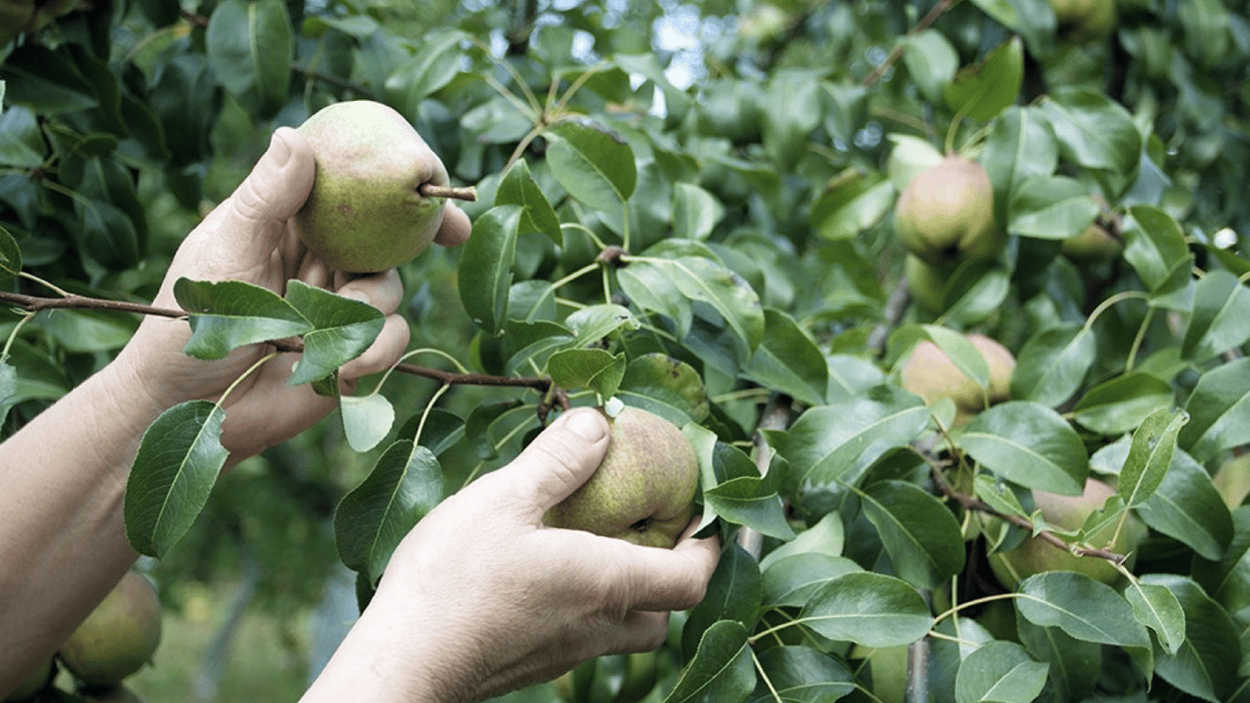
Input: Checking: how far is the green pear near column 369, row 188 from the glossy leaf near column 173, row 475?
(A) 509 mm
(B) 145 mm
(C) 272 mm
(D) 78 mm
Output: (B)
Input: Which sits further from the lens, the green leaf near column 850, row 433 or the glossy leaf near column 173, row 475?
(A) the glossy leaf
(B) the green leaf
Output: (B)
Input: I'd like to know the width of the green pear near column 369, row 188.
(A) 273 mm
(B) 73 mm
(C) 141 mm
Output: (B)
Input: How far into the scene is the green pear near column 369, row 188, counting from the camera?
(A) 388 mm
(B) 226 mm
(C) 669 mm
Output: (C)
